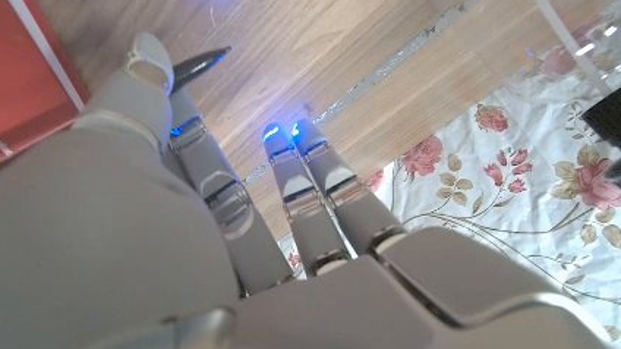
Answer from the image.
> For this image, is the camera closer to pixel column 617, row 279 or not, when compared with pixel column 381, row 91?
No
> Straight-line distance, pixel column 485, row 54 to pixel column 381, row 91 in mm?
139 mm
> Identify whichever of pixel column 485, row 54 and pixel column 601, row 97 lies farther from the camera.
Pixel column 485, row 54
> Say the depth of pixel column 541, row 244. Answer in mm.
449 mm
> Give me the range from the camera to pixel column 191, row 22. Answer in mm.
167 mm
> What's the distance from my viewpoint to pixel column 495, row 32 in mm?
362 mm
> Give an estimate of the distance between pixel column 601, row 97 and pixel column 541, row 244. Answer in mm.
320 mm
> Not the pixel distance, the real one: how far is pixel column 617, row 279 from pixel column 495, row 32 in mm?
297 mm
